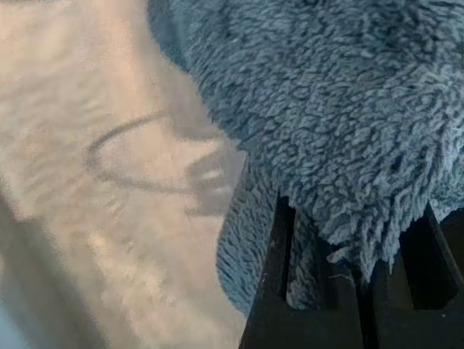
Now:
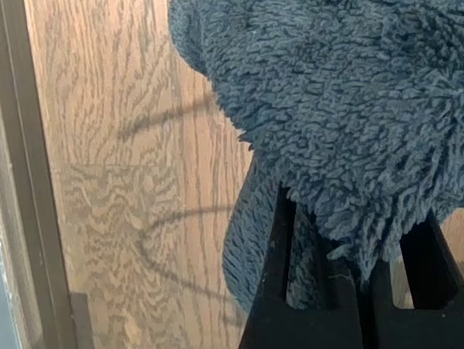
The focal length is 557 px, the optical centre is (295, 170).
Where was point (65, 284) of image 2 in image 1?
[10, 216]
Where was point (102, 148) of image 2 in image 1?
[6, 65]
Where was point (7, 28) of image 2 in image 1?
out of view
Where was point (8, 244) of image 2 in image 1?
out of view
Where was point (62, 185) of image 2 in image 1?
out of view
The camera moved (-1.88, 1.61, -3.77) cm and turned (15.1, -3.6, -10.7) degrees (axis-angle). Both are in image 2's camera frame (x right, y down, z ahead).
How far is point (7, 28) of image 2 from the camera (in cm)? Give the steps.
Match in image 1: out of view, so can't triangulate
Depth ≈ 42.2 cm
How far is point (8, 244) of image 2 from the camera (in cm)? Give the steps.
Match in image 1: out of view, so can't triangulate
Depth ≈ 46.0 cm
